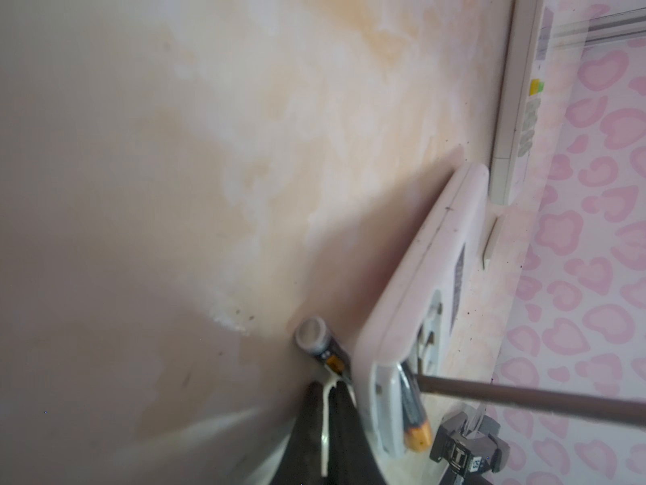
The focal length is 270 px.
1. Verify: the point at [332, 396] has smaller depth from the camera than the screwdriver at [577, 405].
No.
2. what is distance of the point at [345, 248] to the camera
Tell me briefly.
Approximately 92 millimeters.
3. I want the one farther from the camera, the point at [609, 42] or the point at [214, 423]. Answer in a sentence.
The more distant is the point at [609, 42].
4. how about the point at [596, 386], is it farther than 1100 millimeters from the camera
No.
5. Compute the norm of the vector from the point at [345, 248] to the screwdriver at [577, 405]. Tell me briefly.
~68 millimeters
6. Find the depth of the point at [351, 111]. Answer in a sentence.
It's 79 millimeters away.
